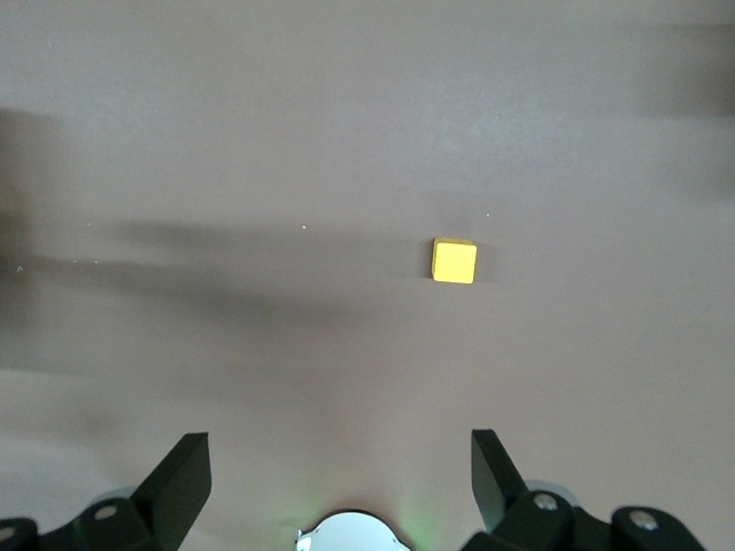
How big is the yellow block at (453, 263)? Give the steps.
True size ≈ 5.3 cm
Edges: (452, 281), (456, 239)
Apparent size = √((456 − 452)² + (281 − 239)²) = 42 px
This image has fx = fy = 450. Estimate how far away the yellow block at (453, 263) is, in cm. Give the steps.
Depth = focal length × true size / apparent size = 450 × 5.3 / 42 = 56.8 cm
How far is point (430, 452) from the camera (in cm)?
67.6
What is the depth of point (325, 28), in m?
0.549
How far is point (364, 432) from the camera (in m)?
0.676
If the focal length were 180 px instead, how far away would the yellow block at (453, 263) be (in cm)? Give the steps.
Depth = focal length × true size / apparent size = 180 × 5.3 / 42 = 22.7 cm
